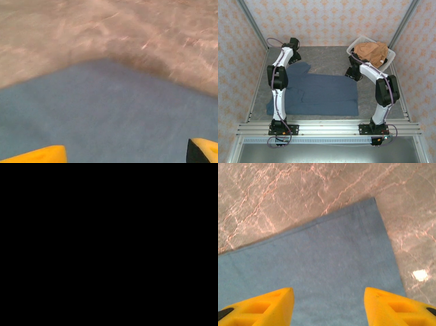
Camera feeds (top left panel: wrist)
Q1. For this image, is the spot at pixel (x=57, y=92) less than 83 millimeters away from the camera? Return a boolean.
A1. false

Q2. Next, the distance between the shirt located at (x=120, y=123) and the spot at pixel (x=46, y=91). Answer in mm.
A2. about 56 millimeters

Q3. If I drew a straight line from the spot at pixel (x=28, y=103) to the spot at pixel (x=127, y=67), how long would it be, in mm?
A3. about 74 millimeters

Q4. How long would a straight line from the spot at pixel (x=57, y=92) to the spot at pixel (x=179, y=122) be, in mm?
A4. about 87 millimeters

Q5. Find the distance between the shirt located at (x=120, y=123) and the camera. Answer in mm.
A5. about 161 millimeters

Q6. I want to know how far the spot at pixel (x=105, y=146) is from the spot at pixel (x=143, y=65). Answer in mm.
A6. about 64 millimeters

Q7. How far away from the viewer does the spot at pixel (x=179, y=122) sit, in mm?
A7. about 158 millimeters

